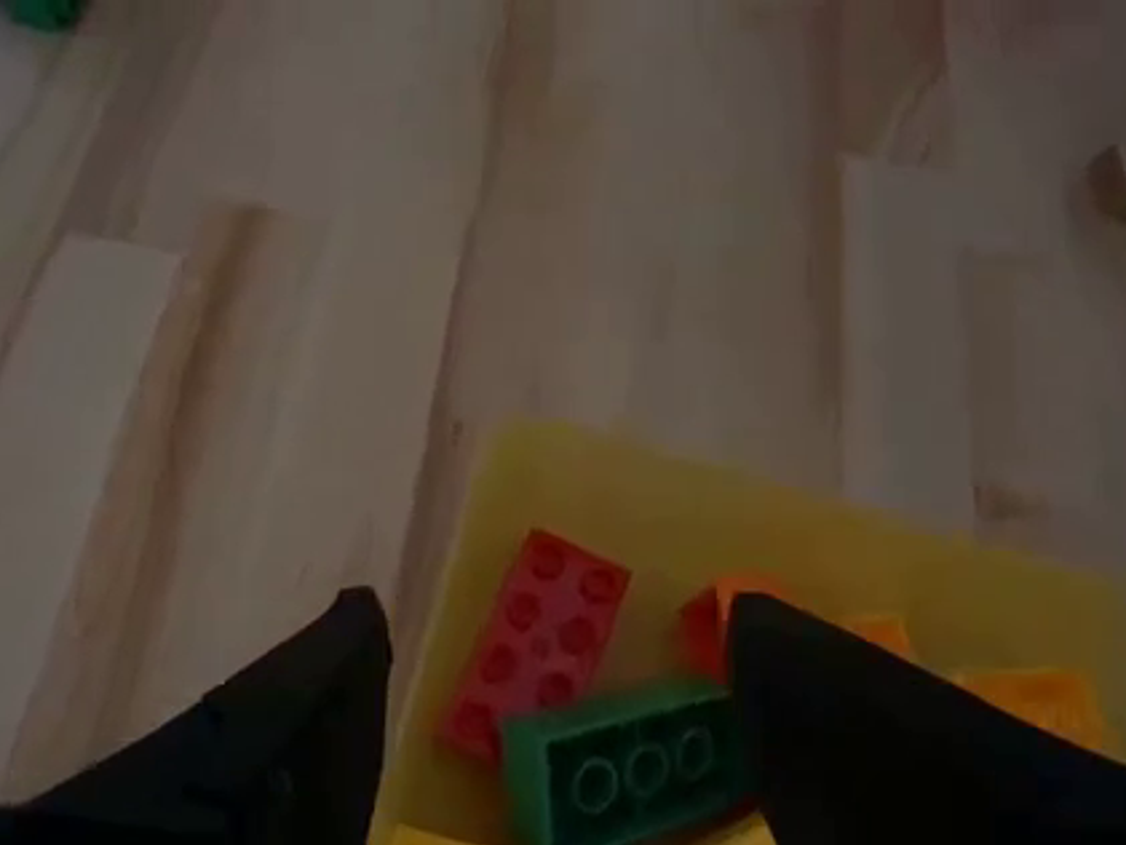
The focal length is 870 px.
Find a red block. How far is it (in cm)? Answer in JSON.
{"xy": [536, 629], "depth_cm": 23.3}
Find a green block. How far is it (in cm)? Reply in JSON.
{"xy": [621, 771], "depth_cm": 20.9}
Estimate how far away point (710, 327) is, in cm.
30.4
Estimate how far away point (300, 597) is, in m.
0.26
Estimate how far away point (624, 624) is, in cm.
26.1
